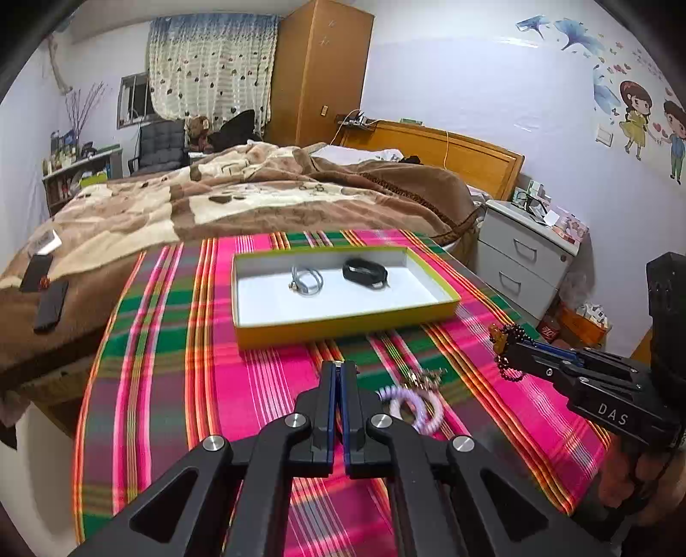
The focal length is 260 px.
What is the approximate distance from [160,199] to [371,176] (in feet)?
2.860

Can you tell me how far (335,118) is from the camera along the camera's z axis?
180.1cm

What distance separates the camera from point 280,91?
5.850ft

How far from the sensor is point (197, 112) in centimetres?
172.4

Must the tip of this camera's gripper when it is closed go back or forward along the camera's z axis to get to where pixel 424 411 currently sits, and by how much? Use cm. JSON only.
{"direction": "forward", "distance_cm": 7.1}

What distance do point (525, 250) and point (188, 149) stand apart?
2.572m

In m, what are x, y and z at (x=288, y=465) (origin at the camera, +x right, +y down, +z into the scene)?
(-0.015, 0.048, 0.064)

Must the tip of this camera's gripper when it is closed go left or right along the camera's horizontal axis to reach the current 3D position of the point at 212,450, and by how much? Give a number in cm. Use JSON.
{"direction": "left", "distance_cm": 3.7}

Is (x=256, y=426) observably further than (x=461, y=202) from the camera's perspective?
No

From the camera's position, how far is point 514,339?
0.165 metres

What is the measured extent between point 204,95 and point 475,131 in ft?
7.585

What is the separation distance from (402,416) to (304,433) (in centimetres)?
16.9

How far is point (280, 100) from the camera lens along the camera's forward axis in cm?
182.4

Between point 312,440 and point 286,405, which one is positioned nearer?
point 312,440

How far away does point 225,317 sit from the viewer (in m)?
0.287

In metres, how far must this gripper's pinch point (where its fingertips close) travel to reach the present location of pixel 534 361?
0.136

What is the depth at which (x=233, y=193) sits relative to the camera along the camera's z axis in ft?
2.717

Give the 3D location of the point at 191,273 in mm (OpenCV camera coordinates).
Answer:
(-222, -39, 348)

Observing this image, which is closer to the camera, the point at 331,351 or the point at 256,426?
the point at 256,426

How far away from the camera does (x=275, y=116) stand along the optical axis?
6.482ft

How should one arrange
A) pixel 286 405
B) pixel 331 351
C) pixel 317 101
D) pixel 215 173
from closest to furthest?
pixel 286 405 < pixel 331 351 < pixel 215 173 < pixel 317 101

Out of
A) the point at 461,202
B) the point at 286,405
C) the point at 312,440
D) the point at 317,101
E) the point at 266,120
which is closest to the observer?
the point at 312,440

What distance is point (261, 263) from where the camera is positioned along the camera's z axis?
0.361 metres

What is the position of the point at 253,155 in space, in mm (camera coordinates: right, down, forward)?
(-473, -784, 1225)

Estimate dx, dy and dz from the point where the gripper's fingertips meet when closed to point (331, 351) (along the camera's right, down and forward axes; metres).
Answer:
(-0.009, 0.019, 0.141)

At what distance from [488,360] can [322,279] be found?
0.814 ft

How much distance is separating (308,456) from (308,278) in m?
0.316
